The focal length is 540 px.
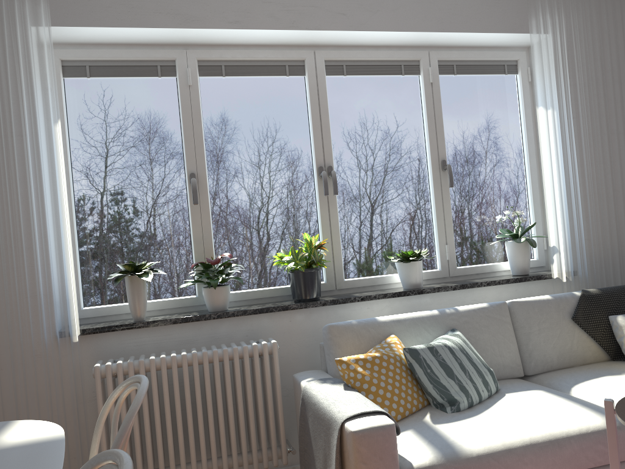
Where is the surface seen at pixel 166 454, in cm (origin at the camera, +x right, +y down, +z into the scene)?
(-75, 108, 278)

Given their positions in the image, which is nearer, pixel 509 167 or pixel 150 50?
pixel 150 50

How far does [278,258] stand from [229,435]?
38.7 inches

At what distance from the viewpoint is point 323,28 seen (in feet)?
10.0

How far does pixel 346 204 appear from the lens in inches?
131

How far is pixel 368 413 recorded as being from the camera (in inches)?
78.7

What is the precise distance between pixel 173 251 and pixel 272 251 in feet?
1.86

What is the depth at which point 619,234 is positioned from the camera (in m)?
3.44

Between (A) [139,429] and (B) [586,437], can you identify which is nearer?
(B) [586,437]

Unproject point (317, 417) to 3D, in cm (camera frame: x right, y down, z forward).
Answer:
(2, 71, 223)

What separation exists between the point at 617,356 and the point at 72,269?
114 inches

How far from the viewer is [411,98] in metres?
3.46

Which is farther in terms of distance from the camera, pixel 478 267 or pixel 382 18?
pixel 478 267

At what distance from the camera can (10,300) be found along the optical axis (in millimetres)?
2536

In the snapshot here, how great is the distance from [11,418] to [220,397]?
966 mm

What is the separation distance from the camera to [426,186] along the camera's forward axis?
347 centimetres

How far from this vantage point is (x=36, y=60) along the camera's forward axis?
259 centimetres

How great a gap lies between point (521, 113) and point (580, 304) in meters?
1.38

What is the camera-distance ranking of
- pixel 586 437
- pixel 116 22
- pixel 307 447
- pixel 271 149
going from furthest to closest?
1. pixel 271 149
2. pixel 116 22
3. pixel 307 447
4. pixel 586 437

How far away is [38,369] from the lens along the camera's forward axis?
8.40 feet

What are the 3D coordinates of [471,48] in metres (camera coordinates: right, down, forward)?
(1.04, -1.28, 3.55)

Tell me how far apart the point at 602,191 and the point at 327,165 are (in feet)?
5.77

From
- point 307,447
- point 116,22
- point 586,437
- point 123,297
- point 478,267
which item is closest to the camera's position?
point 586,437
